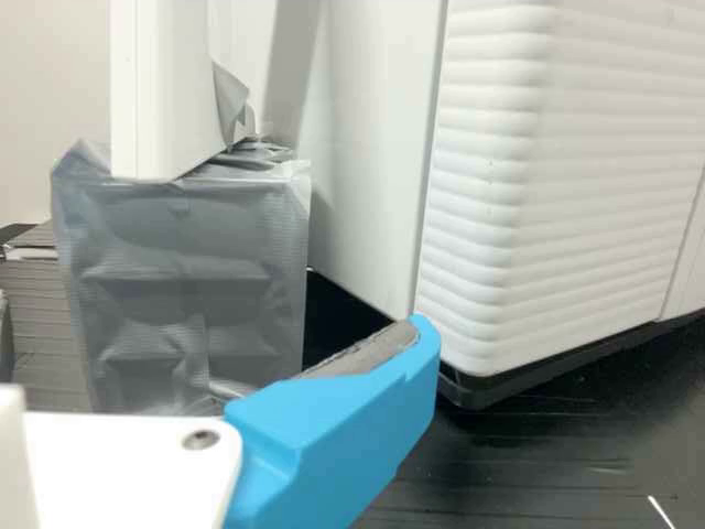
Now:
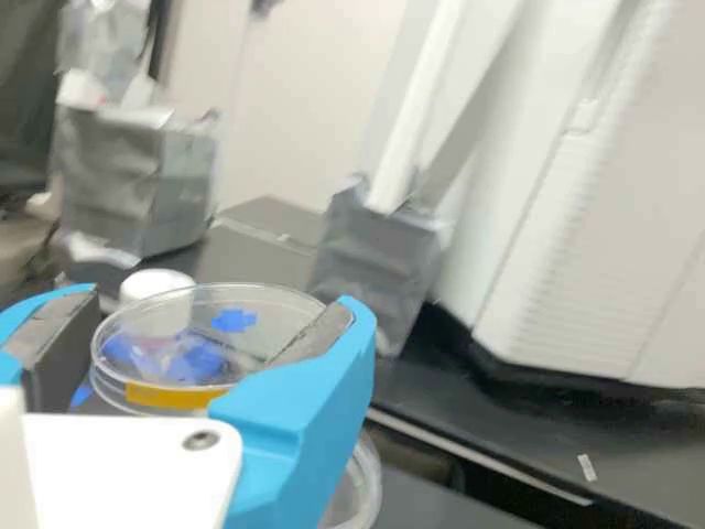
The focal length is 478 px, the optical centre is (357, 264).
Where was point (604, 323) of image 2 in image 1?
[619, 252]
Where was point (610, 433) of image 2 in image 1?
[666, 415]
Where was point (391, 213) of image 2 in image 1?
[181, 179]
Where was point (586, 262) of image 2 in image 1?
[574, 158]
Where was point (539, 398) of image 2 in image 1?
[542, 393]
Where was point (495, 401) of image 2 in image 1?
[480, 437]
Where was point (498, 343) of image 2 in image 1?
[458, 350]
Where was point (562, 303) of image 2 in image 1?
[549, 246]
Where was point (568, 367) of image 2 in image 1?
[580, 341]
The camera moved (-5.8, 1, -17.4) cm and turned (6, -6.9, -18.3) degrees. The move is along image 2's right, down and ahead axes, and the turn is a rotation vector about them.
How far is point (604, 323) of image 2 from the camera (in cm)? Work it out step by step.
Same point in image 1: (619, 252)
Lens distortion: small
With the camera's turn undone = (619, 252) rotated by (-6, 6.9, 18.3) degrees = (684, 403)
Disparity in x = 684 - 604 = 80 px
Pixels from centre = 684 - 357 = 327 px
Depth = (focal length * move right - pixels from centre * move ahead) / disparity = (478 * (-5.8) - 327 * (-17.4)) / 80 = (-2772.4 - (-5689.8)) / 80 = 2917.4 / 80 = 36.5 cm
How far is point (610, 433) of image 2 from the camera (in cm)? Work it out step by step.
Same point in image 1: (666, 415)
Lens distortion: small
With the camera's turn undone = (666, 415) rotated by (-6, 6.9, 18.3) degrees = (690, 602)
Disparity in y = 602 - 433 = 169 px
Pixels from centre = 602 - 264 = 338 px
Depth = (focal length * move down - pixels from centre * move ahead) / disparity = (478 * 1 - 338 * (-17.4)) / 169 = (478 - (-5881.2)) / 169 = 6359.2 / 169 = 37.6 cm
